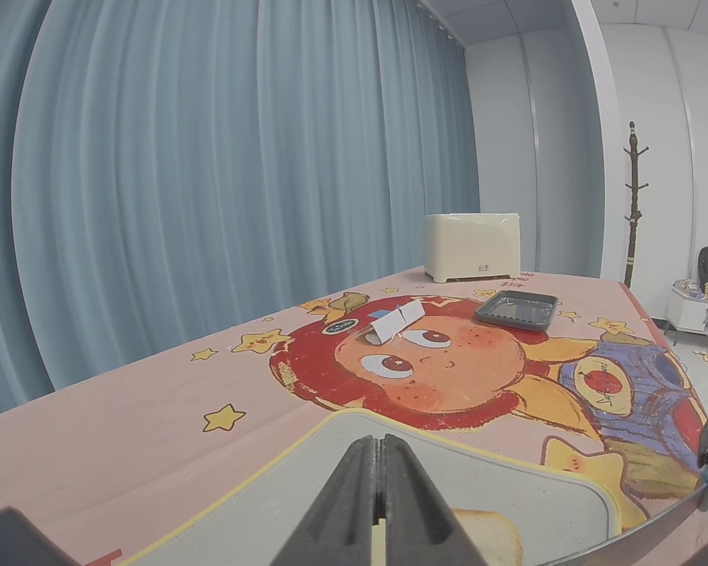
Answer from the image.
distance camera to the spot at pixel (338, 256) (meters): 1.282
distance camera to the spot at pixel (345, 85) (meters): 1.178
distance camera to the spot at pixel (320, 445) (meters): 0.160
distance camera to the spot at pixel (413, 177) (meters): 1.679
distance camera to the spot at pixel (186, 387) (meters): 0.245
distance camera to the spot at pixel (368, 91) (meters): 1.304
